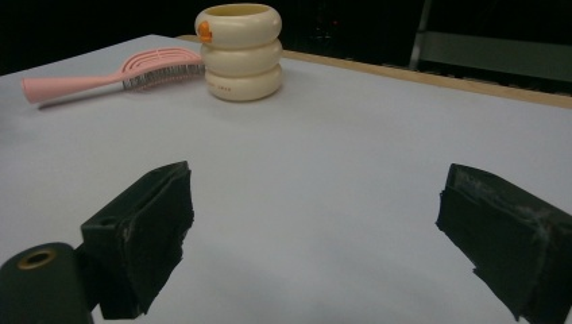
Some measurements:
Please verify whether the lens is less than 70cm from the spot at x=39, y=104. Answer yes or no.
yes
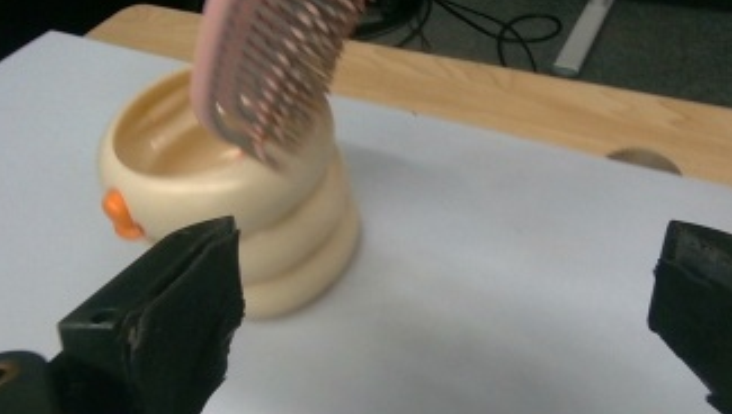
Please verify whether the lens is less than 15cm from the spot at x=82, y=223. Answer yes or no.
no
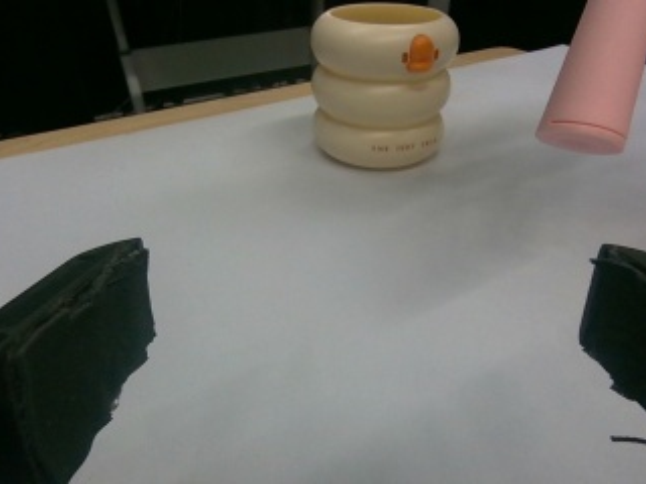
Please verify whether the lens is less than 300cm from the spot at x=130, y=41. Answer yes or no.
yes
